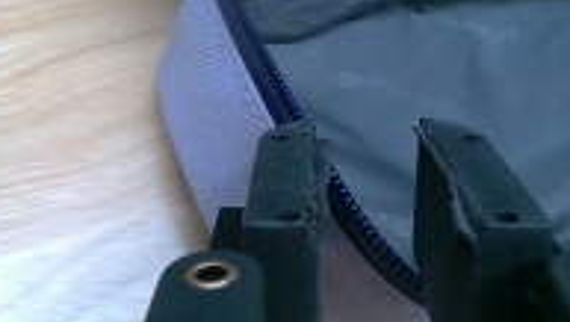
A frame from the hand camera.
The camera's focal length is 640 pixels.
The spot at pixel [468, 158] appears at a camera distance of 9 centimetres.
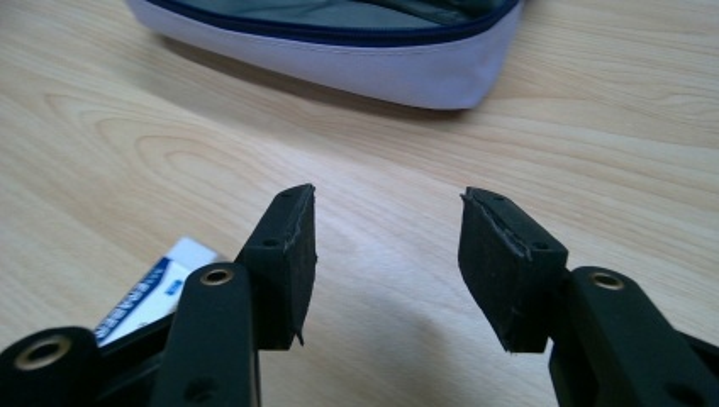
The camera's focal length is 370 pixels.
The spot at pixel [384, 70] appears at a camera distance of 15 centimetres.
